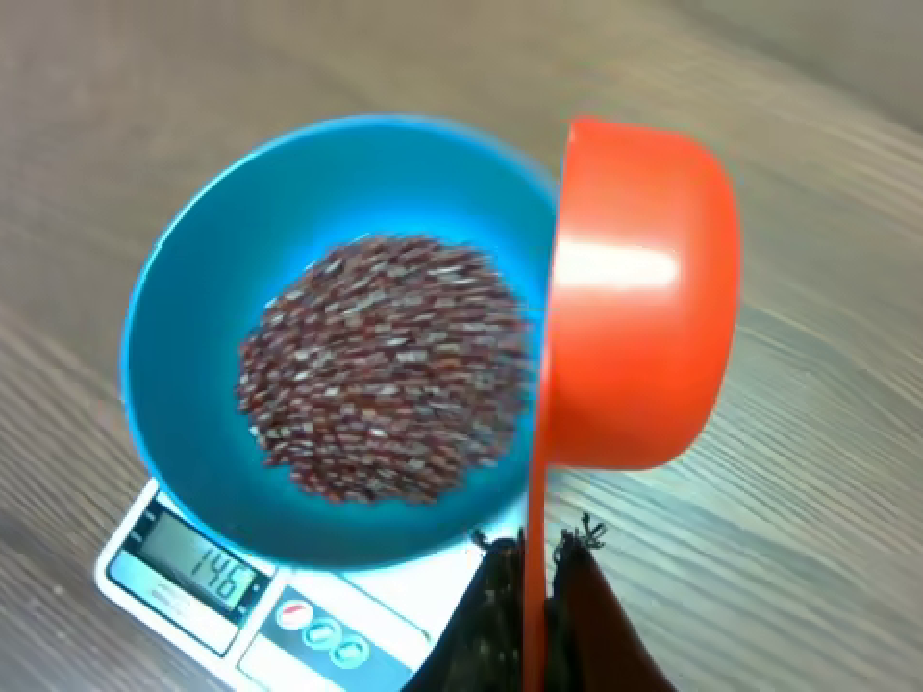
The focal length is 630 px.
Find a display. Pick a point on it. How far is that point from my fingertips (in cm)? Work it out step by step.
Where the fingertips would meet: pixel (553, 572), depth: about 9.5 cm
Display: pixel (177, 548), depth: about 27.4 cm
Forward = object depth - fingertip depth = 27.4 - 9.5 = 17.9 cm
Right of the fingertips: about -16.7 cm
Down from the fingertips: about 5.7 cm
Straight-line distance = sqrt(forward^2 + right^2 + down^2) = sqrt(17.9^2 + (-16.7)^2 + 5.7^2) = 25.1 cm
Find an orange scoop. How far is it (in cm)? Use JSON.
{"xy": [643, 298], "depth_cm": 10.3}
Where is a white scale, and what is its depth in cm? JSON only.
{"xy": [293, 631], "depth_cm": 26.5}
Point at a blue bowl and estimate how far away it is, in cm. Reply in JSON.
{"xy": [370, 173], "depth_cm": 26.1}
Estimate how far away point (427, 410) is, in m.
0.26
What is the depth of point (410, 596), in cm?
26.6
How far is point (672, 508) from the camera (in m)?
0.30
